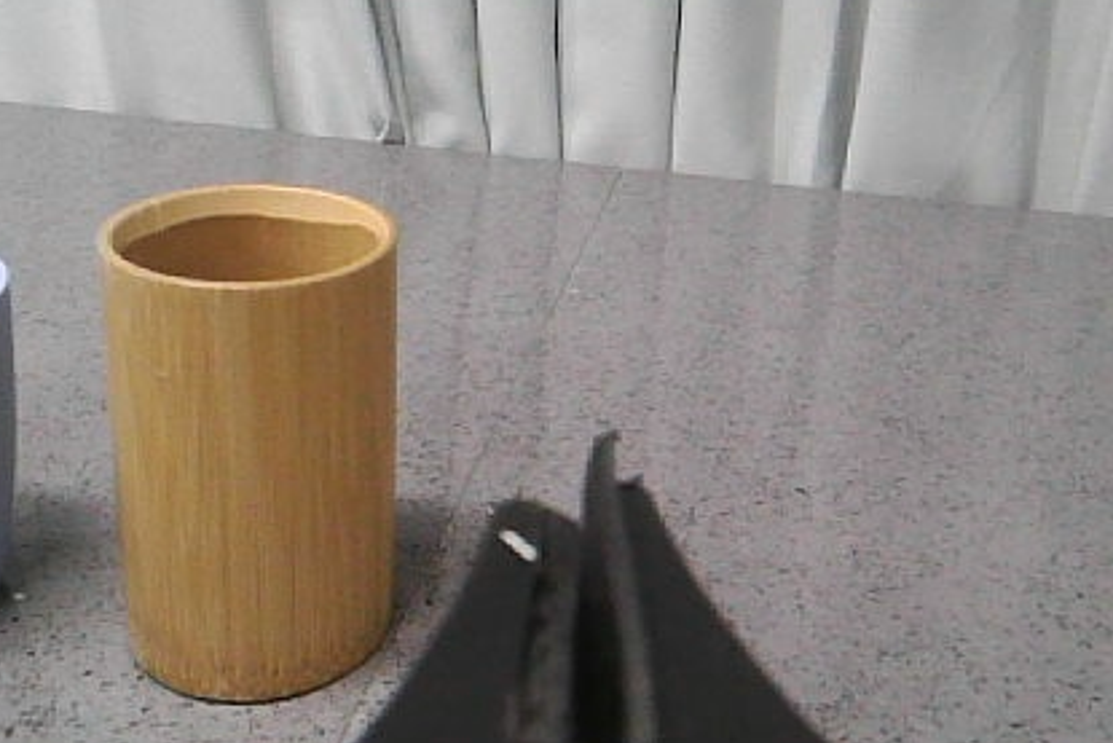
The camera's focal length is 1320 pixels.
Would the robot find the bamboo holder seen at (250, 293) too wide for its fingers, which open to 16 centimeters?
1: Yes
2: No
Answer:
2
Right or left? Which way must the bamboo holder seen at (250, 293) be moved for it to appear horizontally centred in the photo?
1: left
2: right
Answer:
2
